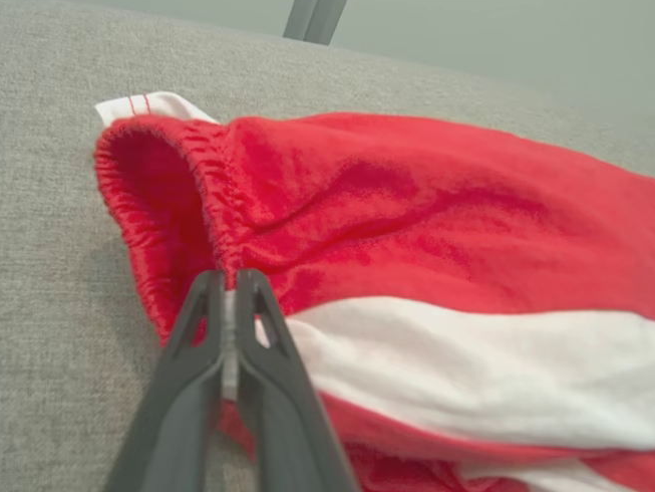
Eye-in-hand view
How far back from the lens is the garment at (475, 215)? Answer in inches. ~5 in
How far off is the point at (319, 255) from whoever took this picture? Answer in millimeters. ~126 mm
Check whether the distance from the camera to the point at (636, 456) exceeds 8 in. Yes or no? No
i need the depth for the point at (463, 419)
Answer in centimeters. ~11 cm
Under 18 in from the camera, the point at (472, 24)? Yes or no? No
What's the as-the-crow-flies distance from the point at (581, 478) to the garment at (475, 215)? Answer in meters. ~0.07 m
